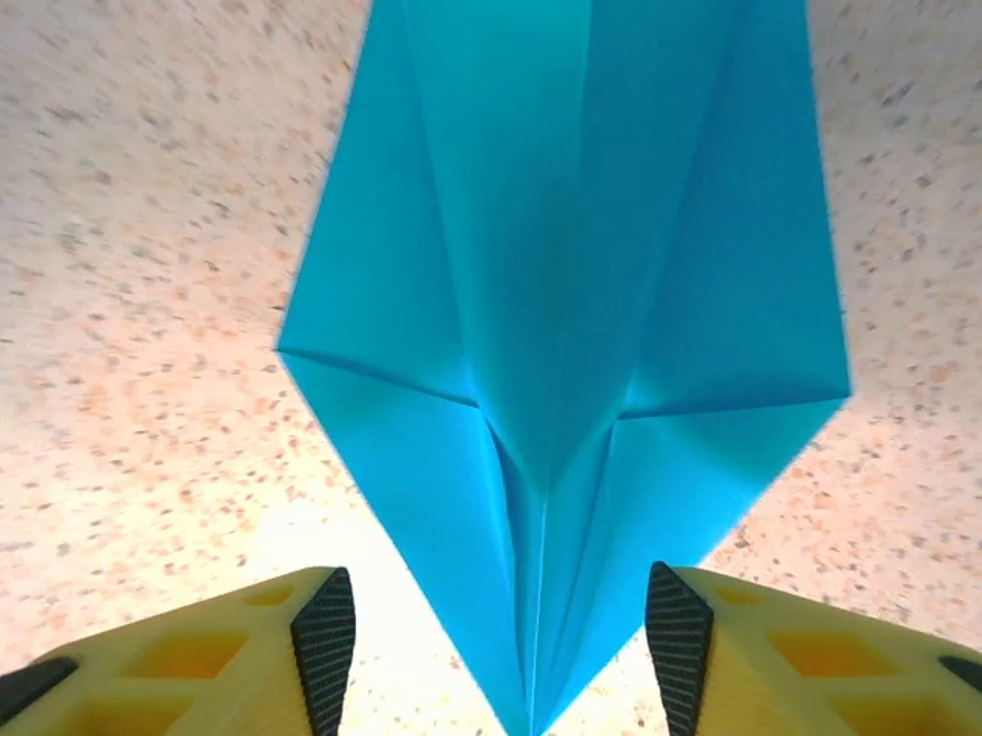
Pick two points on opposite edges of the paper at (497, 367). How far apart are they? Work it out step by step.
Physical span ≈ 11.9 cm
Edge pixels: (289, 367), (846, 367)
Span in pixels = 846 − 289 = 557 px
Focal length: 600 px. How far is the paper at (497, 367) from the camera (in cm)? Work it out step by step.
Distance = focal length × physical span ÷ span in pixels = 600 × 11.9 ÷ 557 = 12.8 cm
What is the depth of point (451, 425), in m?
0.14
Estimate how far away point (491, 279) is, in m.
0.13
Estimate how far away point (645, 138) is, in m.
0.12
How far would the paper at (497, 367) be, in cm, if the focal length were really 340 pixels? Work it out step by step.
Distance = focal length × physical span ÷ span in pixels = 340 × 11.9 ÷ 557 = 7.3 cm
